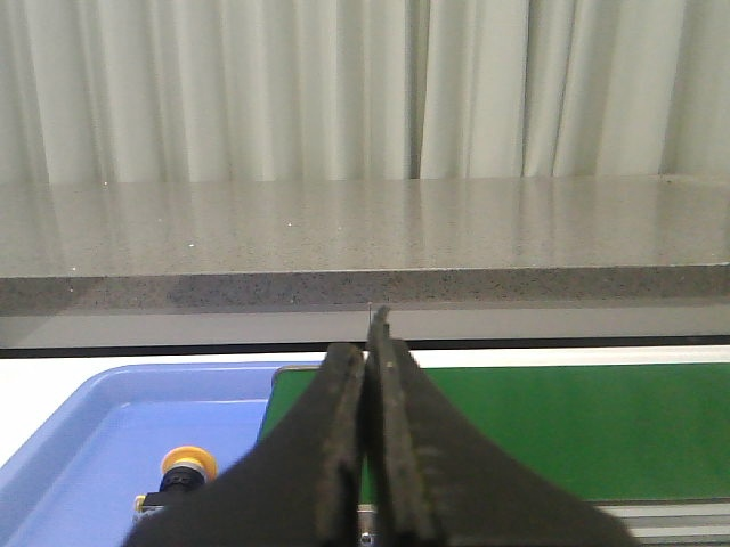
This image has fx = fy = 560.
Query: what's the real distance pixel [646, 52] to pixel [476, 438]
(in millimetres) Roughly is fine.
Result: 1259 millimeters
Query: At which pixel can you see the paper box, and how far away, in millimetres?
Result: I can't tell, because I don't see any paper box.
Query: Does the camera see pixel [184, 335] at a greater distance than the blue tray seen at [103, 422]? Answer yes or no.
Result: Yes
